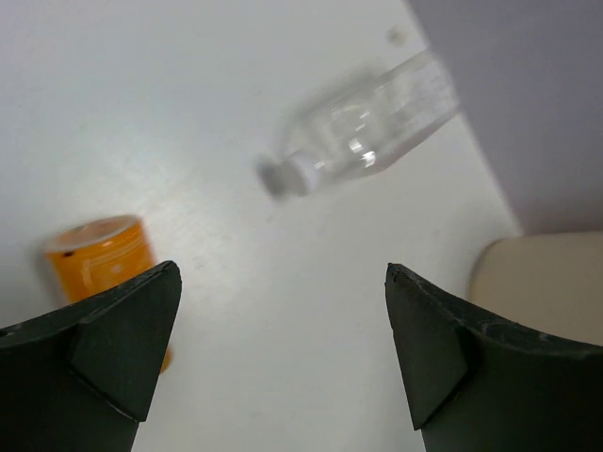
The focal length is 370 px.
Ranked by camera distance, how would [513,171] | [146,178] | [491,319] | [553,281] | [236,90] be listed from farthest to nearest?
1. [513,171]
2. [553,281]
3. [236,90]
4. [146,178]
5. [491,319]

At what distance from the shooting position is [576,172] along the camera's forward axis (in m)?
0.503

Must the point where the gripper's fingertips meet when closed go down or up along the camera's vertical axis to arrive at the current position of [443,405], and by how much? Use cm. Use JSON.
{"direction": "down", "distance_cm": 2.6}

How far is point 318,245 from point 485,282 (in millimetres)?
277

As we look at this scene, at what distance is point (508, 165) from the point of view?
560mm

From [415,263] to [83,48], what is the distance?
418mm

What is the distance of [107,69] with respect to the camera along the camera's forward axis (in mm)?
296

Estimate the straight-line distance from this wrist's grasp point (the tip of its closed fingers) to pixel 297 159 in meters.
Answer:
0.196

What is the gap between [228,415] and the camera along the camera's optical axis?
1.110ft

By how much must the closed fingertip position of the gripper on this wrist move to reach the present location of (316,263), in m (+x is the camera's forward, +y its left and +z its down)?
(0.247, -0.029, 0.019)

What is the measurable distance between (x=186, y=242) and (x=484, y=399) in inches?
11.29

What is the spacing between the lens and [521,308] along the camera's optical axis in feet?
1.527

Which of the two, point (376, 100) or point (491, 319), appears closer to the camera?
point (491, 319)

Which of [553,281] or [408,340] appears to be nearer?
[408,340]

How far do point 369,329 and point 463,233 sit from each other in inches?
8.60

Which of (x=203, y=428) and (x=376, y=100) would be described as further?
(x=376, y=100)

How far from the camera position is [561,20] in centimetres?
40.5

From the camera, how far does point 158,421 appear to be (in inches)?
12.06

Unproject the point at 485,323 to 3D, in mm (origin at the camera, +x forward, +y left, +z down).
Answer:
(83, -43, 21)

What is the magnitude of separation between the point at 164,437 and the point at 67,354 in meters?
0.280

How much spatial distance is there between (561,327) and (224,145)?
16.85 inches

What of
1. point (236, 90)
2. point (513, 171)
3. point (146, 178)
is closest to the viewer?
point (146, 178)

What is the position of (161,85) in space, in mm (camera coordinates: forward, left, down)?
(318, 115, -125)

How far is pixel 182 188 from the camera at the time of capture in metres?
0.324

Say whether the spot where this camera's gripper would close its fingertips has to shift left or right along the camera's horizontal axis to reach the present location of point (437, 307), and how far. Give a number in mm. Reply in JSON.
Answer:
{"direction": "right", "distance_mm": 42}

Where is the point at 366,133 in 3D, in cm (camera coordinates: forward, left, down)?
(34.8, -6.8, -9.1)

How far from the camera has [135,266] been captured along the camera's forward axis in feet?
0.781
